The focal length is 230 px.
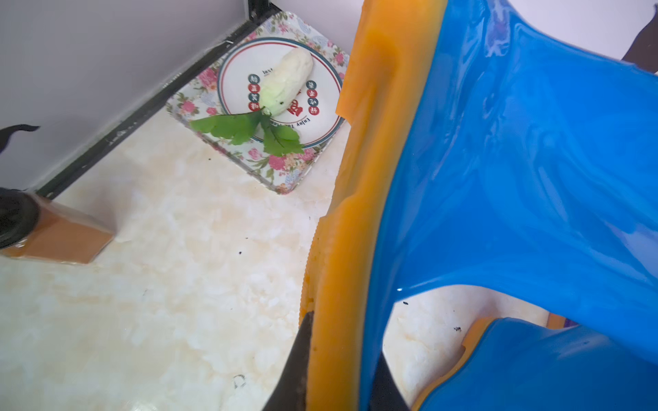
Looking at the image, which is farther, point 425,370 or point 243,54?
point 243,54

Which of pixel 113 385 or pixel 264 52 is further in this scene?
pixel 264 52

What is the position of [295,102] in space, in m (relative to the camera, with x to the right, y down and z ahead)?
(-0.058, -0.146, 0.377)

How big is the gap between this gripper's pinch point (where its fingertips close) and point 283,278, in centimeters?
22.0

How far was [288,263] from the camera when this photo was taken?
308mm

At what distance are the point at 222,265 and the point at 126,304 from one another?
0.331 feet

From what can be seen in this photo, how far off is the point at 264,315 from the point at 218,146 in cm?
22.7

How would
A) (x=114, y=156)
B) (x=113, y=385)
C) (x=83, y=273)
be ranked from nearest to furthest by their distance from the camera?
(x=113, y=385), (x=83, y=273), (x=114, y=156)

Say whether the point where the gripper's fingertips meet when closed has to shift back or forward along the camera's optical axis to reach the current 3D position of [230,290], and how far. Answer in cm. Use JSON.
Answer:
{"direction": "forward", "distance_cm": 18.6}

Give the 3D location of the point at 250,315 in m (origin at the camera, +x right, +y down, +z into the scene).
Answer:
(-0.098, 0.134, 0.279)

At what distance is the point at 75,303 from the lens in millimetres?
243

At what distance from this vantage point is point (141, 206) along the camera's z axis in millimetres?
286

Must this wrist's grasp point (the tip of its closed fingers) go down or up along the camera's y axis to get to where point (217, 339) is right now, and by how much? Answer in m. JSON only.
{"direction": "down", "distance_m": 0.102}

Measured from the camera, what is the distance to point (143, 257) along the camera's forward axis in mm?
270

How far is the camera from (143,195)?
0.951 ft

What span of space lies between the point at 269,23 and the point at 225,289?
414mm

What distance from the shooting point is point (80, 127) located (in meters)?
0.307

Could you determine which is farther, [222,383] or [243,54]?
[243,54]

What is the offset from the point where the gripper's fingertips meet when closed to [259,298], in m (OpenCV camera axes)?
(-0.089, 0.068, 0.192)

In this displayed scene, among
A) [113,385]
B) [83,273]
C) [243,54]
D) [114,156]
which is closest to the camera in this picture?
[113,385]

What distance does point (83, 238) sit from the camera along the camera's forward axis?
0.762 feet

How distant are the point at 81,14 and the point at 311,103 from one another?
28.3cm

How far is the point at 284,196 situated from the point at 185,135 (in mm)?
162

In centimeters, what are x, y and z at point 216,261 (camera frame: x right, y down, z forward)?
(-14.4, 7.5, 28.8)

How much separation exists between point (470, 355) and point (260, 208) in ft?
1.114

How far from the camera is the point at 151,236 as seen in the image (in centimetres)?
27.8

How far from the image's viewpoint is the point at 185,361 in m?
0.250
